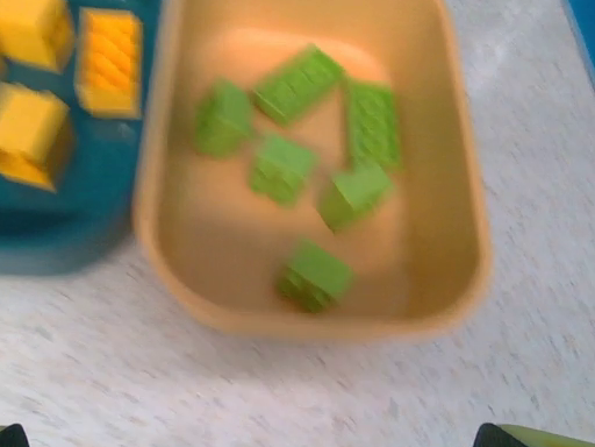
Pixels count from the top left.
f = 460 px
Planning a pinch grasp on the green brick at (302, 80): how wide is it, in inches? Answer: Around 1.4 inches, I'd say.
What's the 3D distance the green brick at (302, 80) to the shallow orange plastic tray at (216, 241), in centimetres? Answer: 12.9 centimetres
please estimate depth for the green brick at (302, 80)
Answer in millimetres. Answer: The camera is 301 millimetres from the green brick at (302, 80).
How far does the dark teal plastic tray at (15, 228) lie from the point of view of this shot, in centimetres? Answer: Around 25.2 centimetres.
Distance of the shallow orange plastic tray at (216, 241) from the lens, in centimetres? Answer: Its depth is about 26.3 centimetres.
